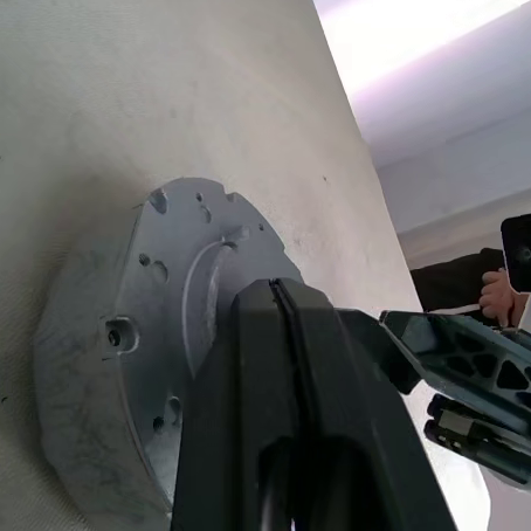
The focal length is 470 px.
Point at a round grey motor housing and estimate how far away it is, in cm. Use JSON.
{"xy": [142, 294], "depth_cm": 9.3}
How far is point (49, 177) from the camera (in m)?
0.125
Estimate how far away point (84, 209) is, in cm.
13.4
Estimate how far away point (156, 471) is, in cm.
8.2
